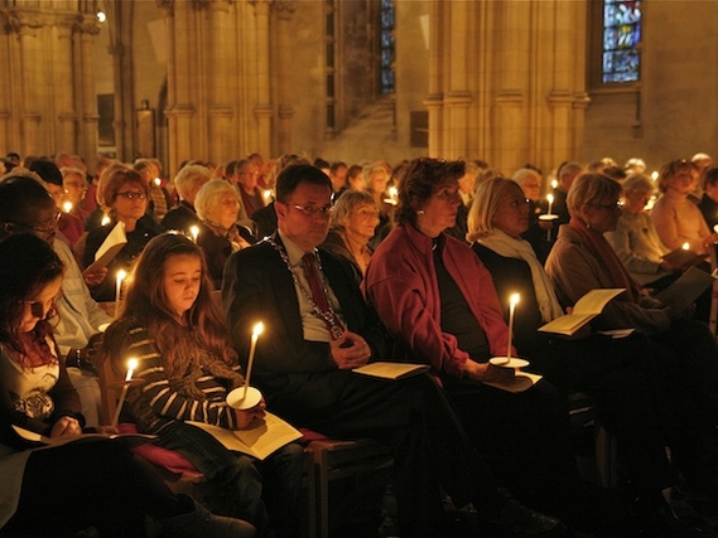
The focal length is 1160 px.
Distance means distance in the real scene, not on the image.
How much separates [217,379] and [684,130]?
16.7 meters

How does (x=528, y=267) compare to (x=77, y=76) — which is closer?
(x=528, y=267)

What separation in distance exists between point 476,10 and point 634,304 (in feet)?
27.9

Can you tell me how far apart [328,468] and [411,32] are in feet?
65.6

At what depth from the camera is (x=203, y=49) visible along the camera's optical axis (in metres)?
19.9

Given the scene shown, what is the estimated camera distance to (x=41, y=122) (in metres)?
27.2

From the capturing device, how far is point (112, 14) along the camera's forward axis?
31.0 metres

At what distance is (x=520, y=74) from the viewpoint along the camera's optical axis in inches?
548

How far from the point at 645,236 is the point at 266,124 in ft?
41.7

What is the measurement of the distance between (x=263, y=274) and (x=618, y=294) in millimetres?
1869

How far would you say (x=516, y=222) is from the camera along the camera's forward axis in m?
6.09

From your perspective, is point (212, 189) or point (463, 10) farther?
point (463, 10)

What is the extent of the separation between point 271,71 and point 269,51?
1.38 ft

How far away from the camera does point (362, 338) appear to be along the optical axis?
5.14 metres

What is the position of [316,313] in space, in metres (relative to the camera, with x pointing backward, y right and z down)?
(-5.15, -0.19, 0.20)

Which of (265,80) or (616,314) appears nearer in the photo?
(616,314)

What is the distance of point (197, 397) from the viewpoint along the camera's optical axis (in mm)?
4565

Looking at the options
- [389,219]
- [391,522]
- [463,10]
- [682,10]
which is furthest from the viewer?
[682,10]

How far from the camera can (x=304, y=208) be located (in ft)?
17.0

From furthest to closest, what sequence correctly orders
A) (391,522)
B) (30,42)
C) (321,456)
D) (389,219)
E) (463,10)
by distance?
(30,42) → (463,10) → (389,219) → (391,522) → (321,456)

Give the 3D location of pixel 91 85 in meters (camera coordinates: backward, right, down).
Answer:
(-27.79, -6.39, -4.40)

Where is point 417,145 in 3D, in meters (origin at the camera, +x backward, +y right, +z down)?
(-22.96, 1.15, -2.45)

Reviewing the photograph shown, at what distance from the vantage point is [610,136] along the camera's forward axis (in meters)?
20.8
